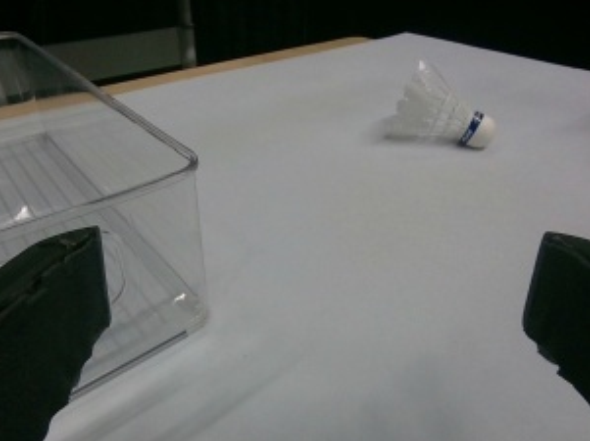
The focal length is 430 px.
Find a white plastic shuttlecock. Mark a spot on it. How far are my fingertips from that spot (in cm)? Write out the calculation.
Where the fingertips would meet: at (312, 257), depth ≈ 11.4 cm
White plastic shuttlecock: at (434, 116), depth ≈ 33.3 cm
Ahead = object depth - fingertip depth = 33.3 - 11.4 = 21.9 cm
Right of the fingertips ≈ 11.4 cm
Down from the fingertips ≈ -9.6 cm
Total distance = sqrt(ahead^2 + right^2 + down^2) = sqrt(21.9^2 + 11.4^2 + (-9.6)^2) = 26.5 cm
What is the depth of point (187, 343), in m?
0.181
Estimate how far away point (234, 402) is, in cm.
16.0
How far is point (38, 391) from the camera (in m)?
0.065
